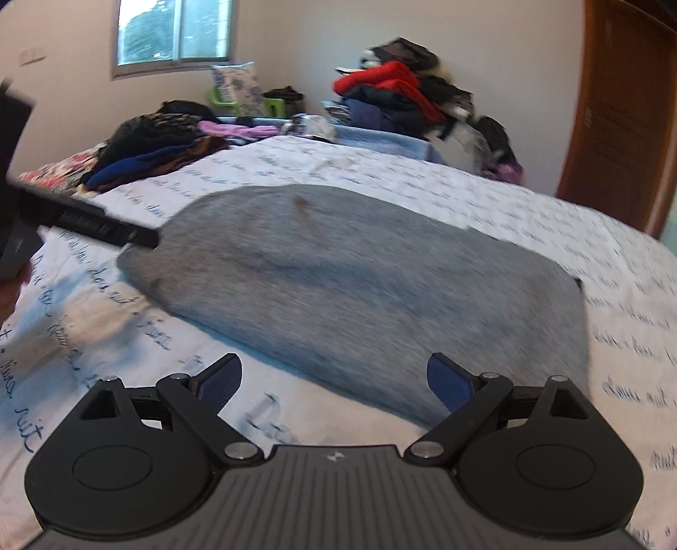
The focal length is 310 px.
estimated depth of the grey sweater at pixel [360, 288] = 0.249 m.
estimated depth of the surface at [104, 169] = 0.504 m.
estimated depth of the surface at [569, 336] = 0.200 m.
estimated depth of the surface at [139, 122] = 0.512 m.
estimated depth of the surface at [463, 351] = 0.202 m.
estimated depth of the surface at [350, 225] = 0.317 m.
